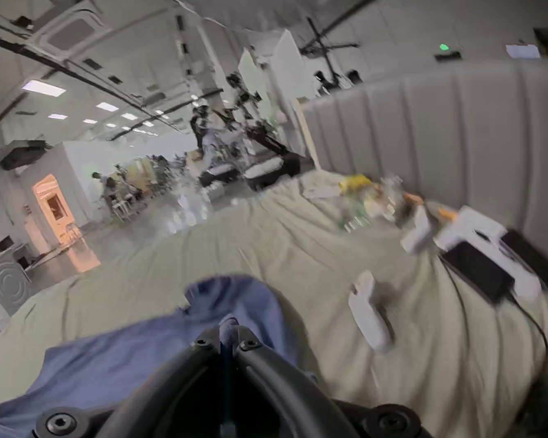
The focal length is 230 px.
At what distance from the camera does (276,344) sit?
12.46 inches

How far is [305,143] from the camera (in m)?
3.522

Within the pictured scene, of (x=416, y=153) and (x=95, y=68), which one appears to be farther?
(x=95, y=68)

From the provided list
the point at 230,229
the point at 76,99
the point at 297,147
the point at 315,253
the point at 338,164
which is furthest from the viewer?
the point at 76,99

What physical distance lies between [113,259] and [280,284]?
91.0cm

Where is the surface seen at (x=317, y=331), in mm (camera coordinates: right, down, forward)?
(75, 175, 339)

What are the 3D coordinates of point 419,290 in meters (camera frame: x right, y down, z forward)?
(0.253, 0.115, 0.341)

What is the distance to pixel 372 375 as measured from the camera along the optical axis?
0.245 meters

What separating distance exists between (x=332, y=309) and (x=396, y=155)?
0.497 meters

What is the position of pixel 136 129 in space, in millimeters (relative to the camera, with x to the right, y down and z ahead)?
(-4171, -2901, 6074)

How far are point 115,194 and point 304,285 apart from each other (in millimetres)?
6391

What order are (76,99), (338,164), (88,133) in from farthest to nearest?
(88,133)
(76,99)
(338,164)

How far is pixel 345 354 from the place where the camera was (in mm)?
288

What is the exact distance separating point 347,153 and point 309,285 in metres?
0.610

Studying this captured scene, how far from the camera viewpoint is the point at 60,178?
4.884 m

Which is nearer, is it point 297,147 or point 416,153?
point 416,153

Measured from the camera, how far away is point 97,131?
5686 millimetres

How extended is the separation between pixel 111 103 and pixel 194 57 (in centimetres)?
307.2

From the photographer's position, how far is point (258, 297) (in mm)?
430

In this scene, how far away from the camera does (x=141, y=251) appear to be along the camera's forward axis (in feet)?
2.999

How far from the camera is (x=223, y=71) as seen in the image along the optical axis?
16.813 feet

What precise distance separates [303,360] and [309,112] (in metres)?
0.982

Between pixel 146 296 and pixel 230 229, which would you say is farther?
pixel 230 229
